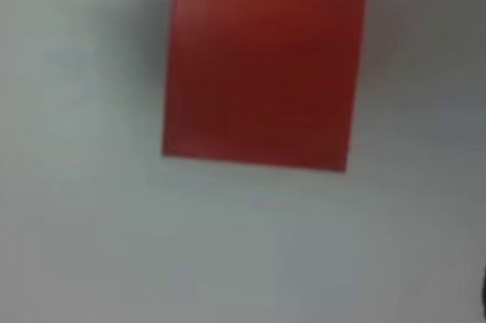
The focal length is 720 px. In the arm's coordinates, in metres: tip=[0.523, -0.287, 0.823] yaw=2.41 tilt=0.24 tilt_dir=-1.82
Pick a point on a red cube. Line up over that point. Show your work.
Red cube: at (259, 70)
Going straight down, the gripper lands at: (235, 172)
Gap right in the picture ≈ 0.005 m
Gap up in the picture ≈ 0.022 m
Picture right, in the arm's axes = (cos(yaw), sin(yaw)) = (cos(2.41), sin(2.41)) = (-0.744, 0.668)
Picture up, in the arm's axes = (-sin(yaw), cos(yaw)) = (-0.668, -0.744)
Move = gap right × picture right + gap up × picture up = 0.005 × (-0.744, 0.668) + 0.022 × (-0.668, -0.744) = (-0.018, -0.013) m
Goal = tip + move = (0.523, -0.287) + (-0.018, -0.013) = (0.505, -0.300) m
Distance to move = √((-0.018)² + (-0.013)²) = 0.022 m
Lined up to begin with (within 0.02 m)? 0.022 ≥ 0.02, so no
